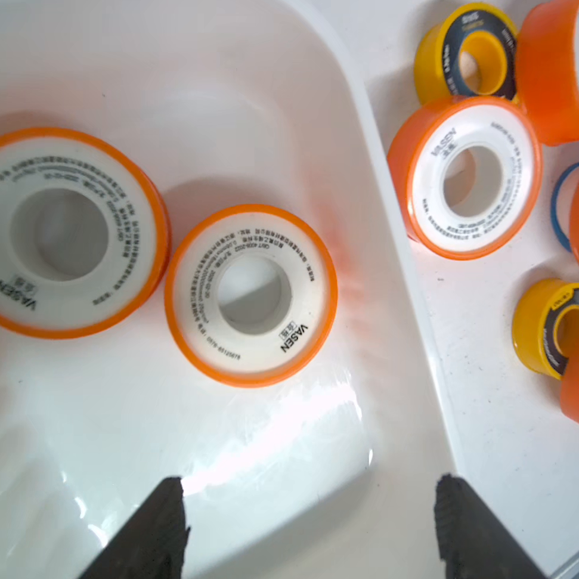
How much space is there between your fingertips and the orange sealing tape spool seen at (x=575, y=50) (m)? Estimated at 0.209 metres.
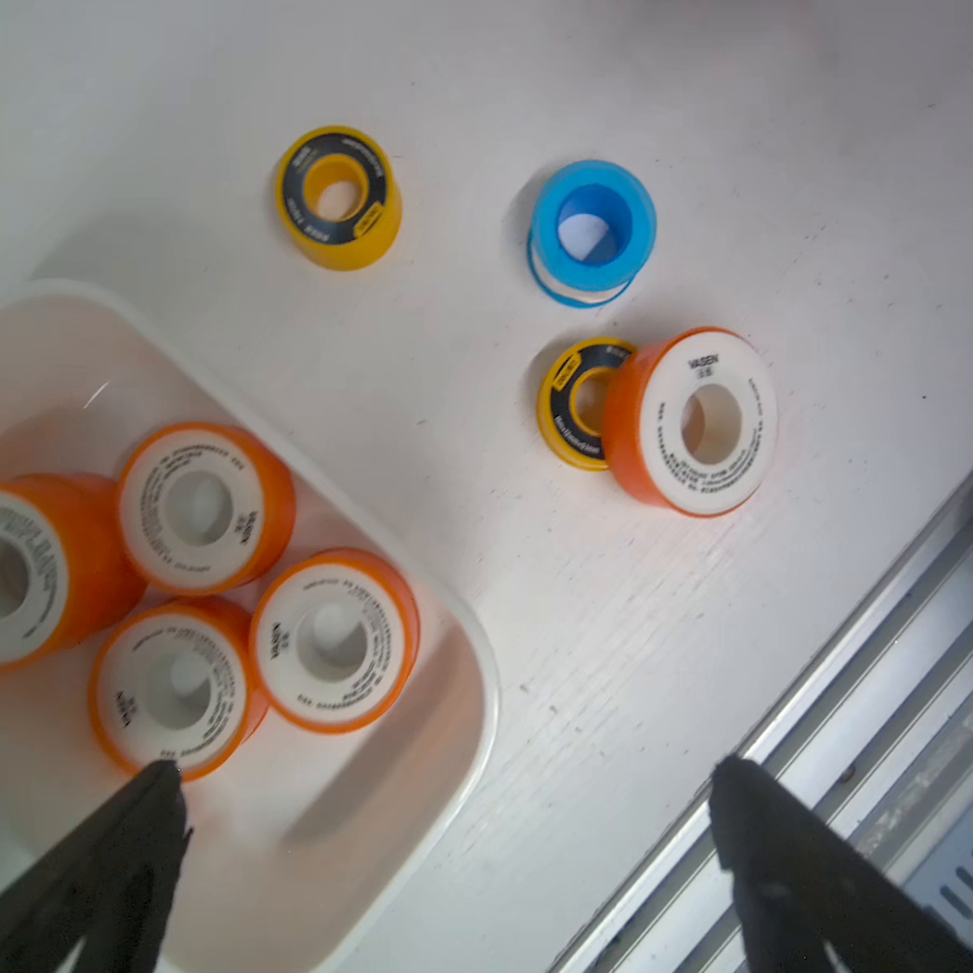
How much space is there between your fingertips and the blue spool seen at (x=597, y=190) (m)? Estimated at 0.230 metres.
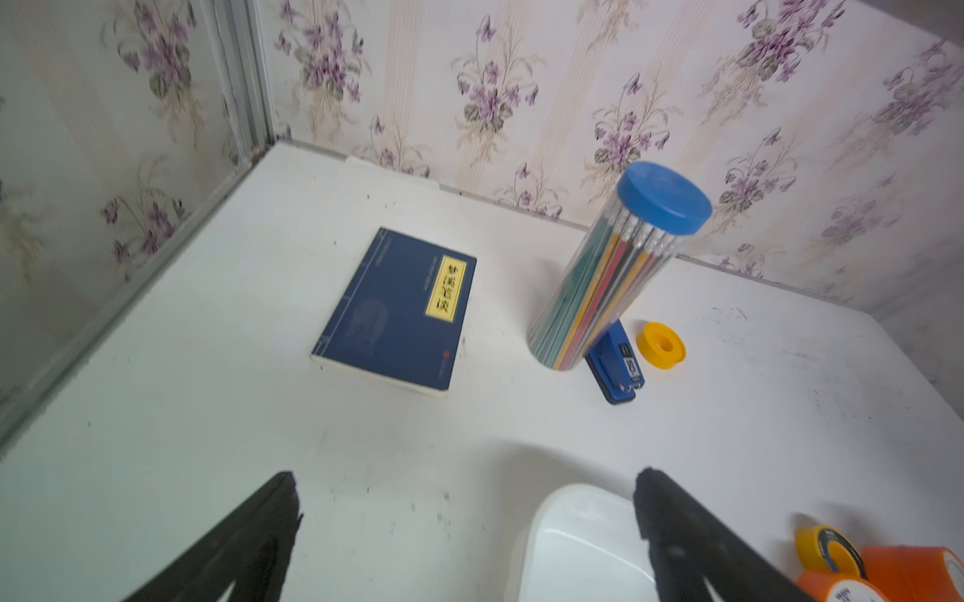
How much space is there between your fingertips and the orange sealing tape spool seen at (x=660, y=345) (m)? Estimated at 0.413 metres.
